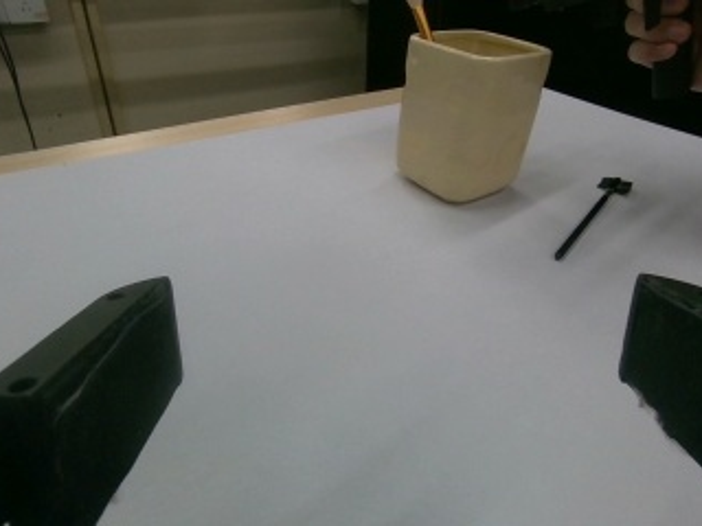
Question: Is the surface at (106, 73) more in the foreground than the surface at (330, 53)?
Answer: Yep.

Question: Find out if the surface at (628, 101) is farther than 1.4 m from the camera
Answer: Nope.

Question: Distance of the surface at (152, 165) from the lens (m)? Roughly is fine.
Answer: 0.39

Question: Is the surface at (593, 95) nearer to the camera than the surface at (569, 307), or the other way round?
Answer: surface at (569, 307)

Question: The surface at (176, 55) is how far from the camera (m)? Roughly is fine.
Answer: 1.41

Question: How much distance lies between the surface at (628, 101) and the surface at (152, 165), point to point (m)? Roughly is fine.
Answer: 0.87

